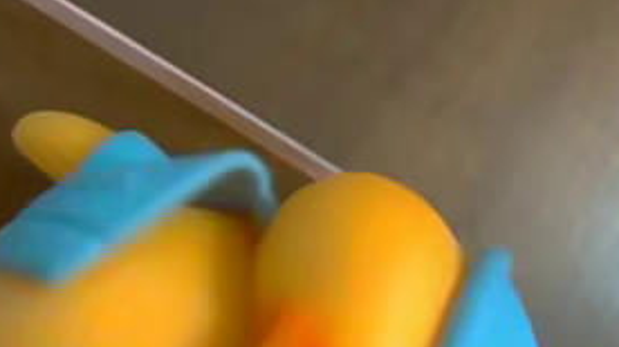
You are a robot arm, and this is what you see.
Query: Check: the surface at <272, 14> nearer than 70 centimetres to camera?
Result: Yes
Query: Measure the straight-line distance from the surface at <469, 312> to the surface at <207, 135>. Measure in cm. Write numbers in words.
Result: Twenty-one centimetres
Query: Which one is farther, camera-wise: the surface at <469, 312> or the surface at <465, 245>?
Result: The surface at <465, 245>
Query: Which has the lower depth value, the surface at <617, 263> or the surface at <492, 27>?
Result: The surface at <617, 263>
Query: Judging by depth only, is the surface at <469, 207> nearer to the viewer than the surface at <207, 135>?
Result: No
Query: If I drew a straight line from the surface at <465, 245> to the surface at <617, 263>, how long would it be? Measure in cm. Write numbers in words.
Result: Eight centimetres
